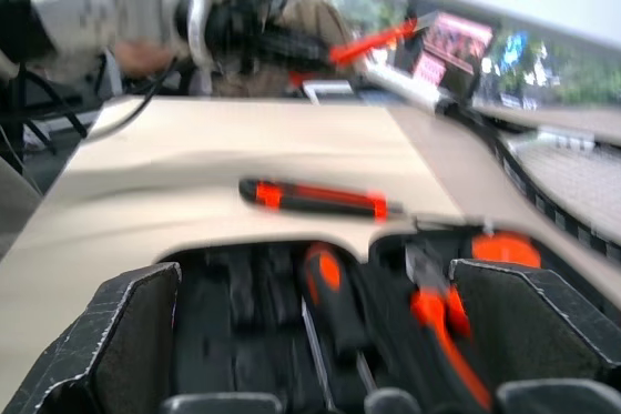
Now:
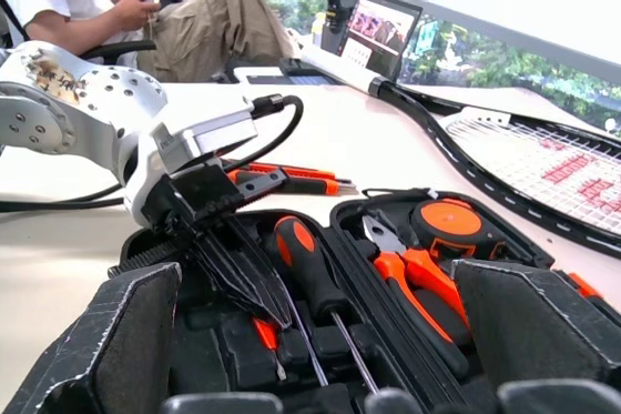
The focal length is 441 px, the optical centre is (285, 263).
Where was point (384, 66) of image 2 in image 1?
[459, 84]
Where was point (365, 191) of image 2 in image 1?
[415, 222]
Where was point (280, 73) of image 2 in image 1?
[349, 91]
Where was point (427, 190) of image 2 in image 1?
[482, 226]
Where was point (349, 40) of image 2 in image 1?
[423, 57]
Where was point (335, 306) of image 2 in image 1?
[361, 347]
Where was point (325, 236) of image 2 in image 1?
[362, 271]
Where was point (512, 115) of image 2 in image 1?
[597, 143]
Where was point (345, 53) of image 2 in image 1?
[418, 71]
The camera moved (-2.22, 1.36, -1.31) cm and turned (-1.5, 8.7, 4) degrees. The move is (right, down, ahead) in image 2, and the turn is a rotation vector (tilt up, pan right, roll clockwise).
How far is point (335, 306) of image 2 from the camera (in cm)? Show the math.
In image 1: (361, 347)
Lens distortion: small
Without the rotation = (361, 347) rotated by (1.5, -8.7, -4) degrees = (298, 331)
Shift in x = 298 - 335 = -37 px
Pixels from centre = 298 - 285 = 13 px
Depth = (focal length * move right - pixels from centre * move ahead) / shift = (441 * (-2.22) - 13 * (-1.31)) / (-37) = (-979.02 - (-17.03)) / (-37) = -961.99 / (-37) = 26.0 cm
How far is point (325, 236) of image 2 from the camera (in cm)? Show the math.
In image 1: (362, 271)
Lens distortion: small
Without the rotation = (362, 271) rotated by (1.5, -8.7, -4) degrees = (294, 256)
Shift in x = 294 - 325 = -31 px
Pixels from centre = 294 - 285 = 9 px
Depth = (focal length * move right - pixels from centre * move ahead) / shift = (441 * (-2.22) - 9 * (-1.31)) / (-31) = (-979.02 - (-11.79)) / (-31) = -967.23 / (-31) = 31.2 cm
